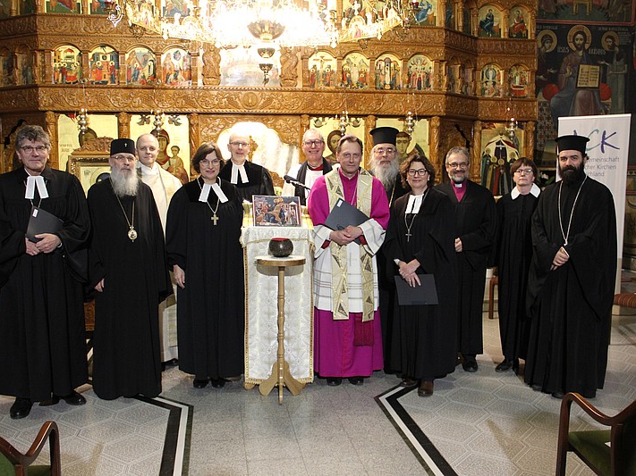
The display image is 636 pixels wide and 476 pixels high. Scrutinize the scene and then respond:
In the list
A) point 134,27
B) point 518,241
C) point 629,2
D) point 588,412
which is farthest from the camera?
point 629,2

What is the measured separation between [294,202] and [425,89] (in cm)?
655

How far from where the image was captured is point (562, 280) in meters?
5.20

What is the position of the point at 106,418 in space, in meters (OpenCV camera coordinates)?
(-1.68, 1.44, 4.66)

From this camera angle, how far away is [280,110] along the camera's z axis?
414 inches

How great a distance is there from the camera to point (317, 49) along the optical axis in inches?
418

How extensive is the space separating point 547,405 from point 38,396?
4205 millimetres

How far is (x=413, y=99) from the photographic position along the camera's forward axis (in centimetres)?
1084

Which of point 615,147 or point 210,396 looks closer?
point 210,396

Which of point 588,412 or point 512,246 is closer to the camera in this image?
point 588,412

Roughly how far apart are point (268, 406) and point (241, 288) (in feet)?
3.52

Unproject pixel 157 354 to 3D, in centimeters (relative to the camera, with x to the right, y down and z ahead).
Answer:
(-139, 102, 509)

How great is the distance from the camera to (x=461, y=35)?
11.1 m

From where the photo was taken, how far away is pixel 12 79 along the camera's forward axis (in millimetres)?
10392

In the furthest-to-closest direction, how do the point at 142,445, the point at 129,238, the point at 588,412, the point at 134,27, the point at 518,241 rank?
the point at 134,27 → the point at 518,241 → the point at 129,238 → the point at 142,445 → the point at 588,412

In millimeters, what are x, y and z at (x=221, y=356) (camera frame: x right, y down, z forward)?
(-869, 1070, 5287)

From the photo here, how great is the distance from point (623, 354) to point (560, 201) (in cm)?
243

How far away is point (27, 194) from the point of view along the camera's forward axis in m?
4.68

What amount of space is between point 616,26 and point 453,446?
12109 millimetres

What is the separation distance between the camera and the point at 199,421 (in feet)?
15.1

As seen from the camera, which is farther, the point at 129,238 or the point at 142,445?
the point at 129,238

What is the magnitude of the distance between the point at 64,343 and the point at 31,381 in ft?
1.24

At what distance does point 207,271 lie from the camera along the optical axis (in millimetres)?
5243
